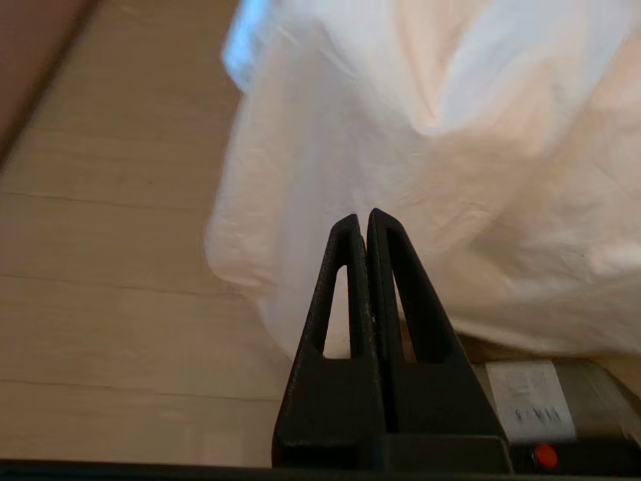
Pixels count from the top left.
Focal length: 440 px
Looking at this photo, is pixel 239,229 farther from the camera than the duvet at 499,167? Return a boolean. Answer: True
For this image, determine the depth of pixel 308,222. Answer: Roughly 36.7 centimeters
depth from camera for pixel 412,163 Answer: Roughly 28.3 centimeters
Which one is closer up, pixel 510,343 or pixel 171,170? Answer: Pixel 510,343
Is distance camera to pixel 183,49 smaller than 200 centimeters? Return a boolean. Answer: True
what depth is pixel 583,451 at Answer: Roughly 54.4 centimeters
